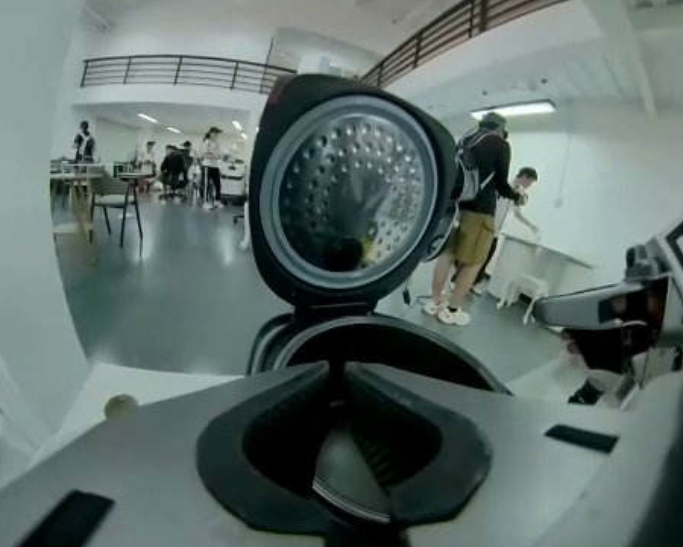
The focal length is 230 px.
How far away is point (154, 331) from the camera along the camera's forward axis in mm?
1122

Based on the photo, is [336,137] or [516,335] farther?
[516,335]

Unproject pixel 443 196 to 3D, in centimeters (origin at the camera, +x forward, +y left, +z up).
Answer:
(29.2, -14.3, 10.4)

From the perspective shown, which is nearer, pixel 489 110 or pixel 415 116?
pixel 415 116

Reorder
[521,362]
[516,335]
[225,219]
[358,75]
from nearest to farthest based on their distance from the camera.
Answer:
[521,362] → [516,335] → [225,219] → [358,75]

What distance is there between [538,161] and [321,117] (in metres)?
3.396

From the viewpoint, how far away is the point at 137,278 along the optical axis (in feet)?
4.809

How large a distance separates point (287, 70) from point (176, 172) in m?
3.383

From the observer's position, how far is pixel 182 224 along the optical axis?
2.717 meters

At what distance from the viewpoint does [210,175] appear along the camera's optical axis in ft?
12.039

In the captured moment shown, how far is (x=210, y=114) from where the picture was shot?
3.963m

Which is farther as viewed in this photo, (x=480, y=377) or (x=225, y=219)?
(x=225, y=219)

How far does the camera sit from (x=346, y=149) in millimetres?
220

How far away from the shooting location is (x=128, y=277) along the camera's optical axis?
144.0cm

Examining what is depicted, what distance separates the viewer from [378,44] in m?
3.783

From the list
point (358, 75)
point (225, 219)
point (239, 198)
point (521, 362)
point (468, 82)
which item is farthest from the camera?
point (358, 75)

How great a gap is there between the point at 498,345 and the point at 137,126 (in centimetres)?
714.0

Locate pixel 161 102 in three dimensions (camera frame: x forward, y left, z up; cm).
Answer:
(338.8, 393.3, 365.8)

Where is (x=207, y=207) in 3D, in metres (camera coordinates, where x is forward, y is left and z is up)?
(3.668, 2.434, 1.169)

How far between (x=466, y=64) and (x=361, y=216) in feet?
9.740

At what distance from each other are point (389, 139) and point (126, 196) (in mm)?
2560

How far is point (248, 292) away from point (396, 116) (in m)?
1.731

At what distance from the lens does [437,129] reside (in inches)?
9.23
